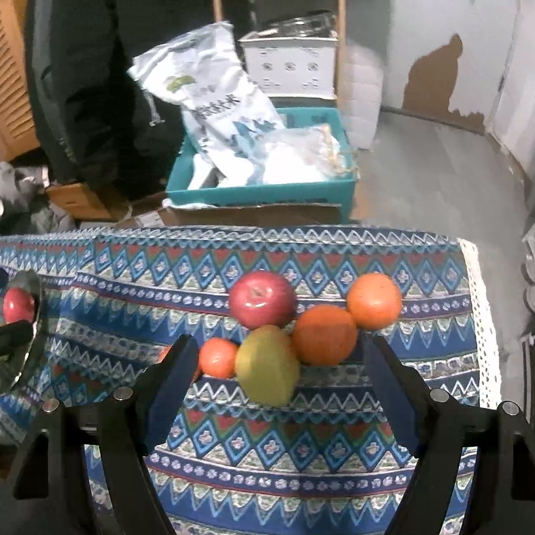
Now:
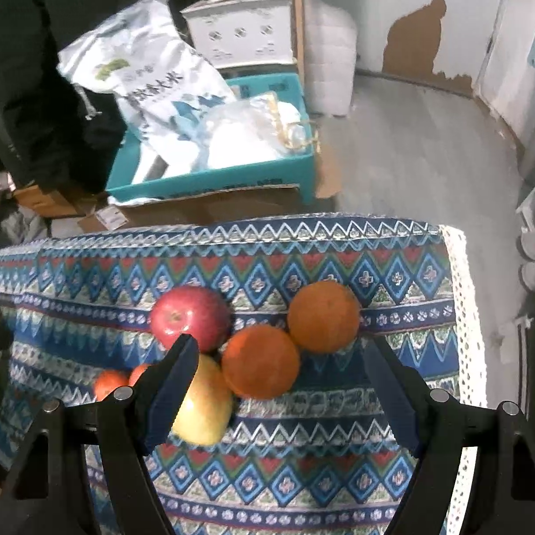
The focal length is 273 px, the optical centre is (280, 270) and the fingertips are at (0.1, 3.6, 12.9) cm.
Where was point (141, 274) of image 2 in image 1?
[212, 263]
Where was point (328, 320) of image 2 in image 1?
[380, 301]
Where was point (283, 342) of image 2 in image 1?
[344, 320]
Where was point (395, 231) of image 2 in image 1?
[424, 240]
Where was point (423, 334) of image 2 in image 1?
[447, 320]
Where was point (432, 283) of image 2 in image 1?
[453, 281]
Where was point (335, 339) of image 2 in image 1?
[384, 319]
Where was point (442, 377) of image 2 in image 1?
[464, 354]
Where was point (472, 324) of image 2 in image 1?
[485, 313]
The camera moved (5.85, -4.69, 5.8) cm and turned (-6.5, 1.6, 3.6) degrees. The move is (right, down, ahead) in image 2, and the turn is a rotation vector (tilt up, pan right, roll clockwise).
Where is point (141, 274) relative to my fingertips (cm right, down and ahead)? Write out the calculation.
Same point in image 1: (212, 263)
Lens distortion: too large to triangulate
Depth: about 28.3 cm
Right of the camera: about -15.9 cm
Down from the camera: about 0.5 cm
From the fingertips = (right, down, depth) - fingertips = (-15.9, 0.5, 28.3) - (0.1, 3.6, 12.9) = (-16.0, -3.1, 15.4) cm
If I closed now, would that point be between the fingertips? no
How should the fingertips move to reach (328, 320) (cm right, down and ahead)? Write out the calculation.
Same point in image 1: (380, 301)
Lens distortion: small
Without the rotation = (380, 301) rotated by (6.5, -1.6, -3.6) degrees = (372, 264)
Disparity in y = 264 - 320 = -56 px
Pixels from centre = 264 - 270 = -6 px
Depth = (focal length * move down - pixels from centre * move ahead) / disparity = (273 * (-4.69) - (-6) * 5.8) / (-56) = (-1280.37 - (-34.8)) / (-56) = -1245.57 / (-56) = 22.2 cm
Right of the camera: about 4.0 cm
Down from the camera: about 4.3 cm
From the fingertips = (right, down, depth) - fingertips = (4.0, 4.3, 22.2) - (0.1, 3.6, 12.9) = (3.9, 0.7, 9.3) cm
If I closed now, would that point be between the fingertips? no
